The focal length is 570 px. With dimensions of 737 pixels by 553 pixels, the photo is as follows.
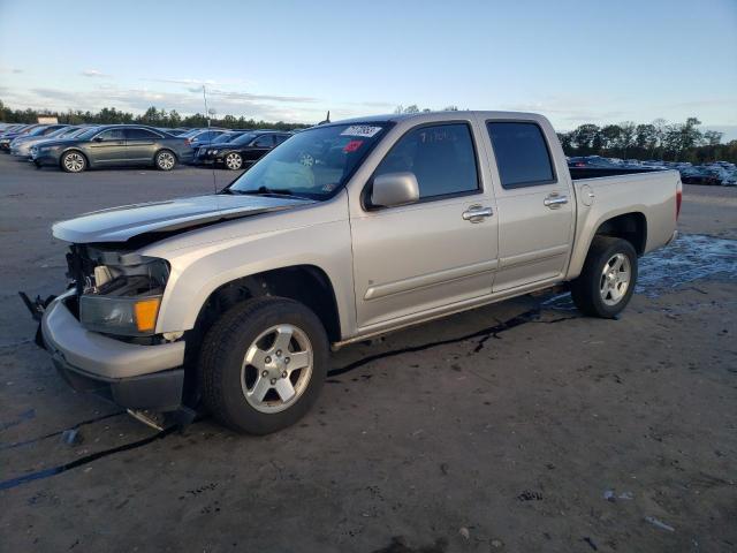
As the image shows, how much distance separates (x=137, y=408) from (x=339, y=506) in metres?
1.13

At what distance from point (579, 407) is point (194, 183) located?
14361 mm

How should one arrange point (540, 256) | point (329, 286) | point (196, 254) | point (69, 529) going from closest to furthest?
1. point (69, 529)
2. point (196, 254)
3. point (329, 286)
4. point (540, 256)

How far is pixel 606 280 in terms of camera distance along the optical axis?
5.36m

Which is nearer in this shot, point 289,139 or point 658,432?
point 658,432

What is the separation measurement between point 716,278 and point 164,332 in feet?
21.9

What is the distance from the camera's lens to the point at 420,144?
159 inches

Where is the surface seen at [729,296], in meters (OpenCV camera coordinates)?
(3.90, 0.22, 6.18)

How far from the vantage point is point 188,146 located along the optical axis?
2098cm

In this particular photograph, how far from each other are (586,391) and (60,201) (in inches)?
451

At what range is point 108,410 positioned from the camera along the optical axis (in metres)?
3.58

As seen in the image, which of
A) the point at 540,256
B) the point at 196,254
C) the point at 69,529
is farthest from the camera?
the point at 540,256

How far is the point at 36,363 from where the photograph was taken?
4195 millimetres

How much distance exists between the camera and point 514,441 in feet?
10.6

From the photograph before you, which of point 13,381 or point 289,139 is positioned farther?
point 289,139

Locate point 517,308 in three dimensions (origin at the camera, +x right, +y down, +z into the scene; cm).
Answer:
(150, 32, 576)

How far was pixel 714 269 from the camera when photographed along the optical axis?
7477mm

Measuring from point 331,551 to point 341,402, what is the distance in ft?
4.56

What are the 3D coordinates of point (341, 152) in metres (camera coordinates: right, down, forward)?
(-0.19, -0.86, 3.99)

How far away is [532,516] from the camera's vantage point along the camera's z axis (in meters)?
2.59

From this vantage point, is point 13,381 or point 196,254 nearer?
point 196,254

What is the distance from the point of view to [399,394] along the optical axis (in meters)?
3.82

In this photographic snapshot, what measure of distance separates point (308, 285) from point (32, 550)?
6.40ft
